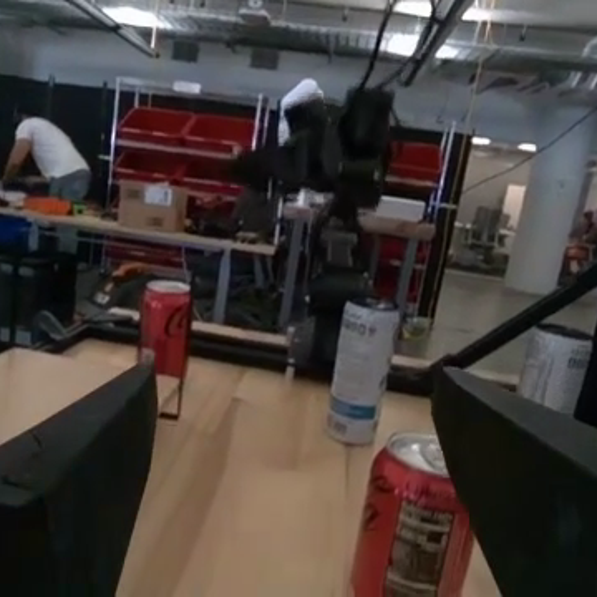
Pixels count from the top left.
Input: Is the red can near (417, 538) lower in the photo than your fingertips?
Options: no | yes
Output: yes
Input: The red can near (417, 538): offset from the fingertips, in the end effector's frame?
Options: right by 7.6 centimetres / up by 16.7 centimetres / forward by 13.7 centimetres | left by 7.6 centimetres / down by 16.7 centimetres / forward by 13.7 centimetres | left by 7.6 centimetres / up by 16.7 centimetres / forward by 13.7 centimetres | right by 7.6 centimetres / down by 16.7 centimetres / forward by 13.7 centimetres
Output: right by 7.6 centimetres / down by 16.7 centimetres / forward by 13.7 centimetres
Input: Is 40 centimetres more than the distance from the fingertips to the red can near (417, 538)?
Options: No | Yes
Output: Yes
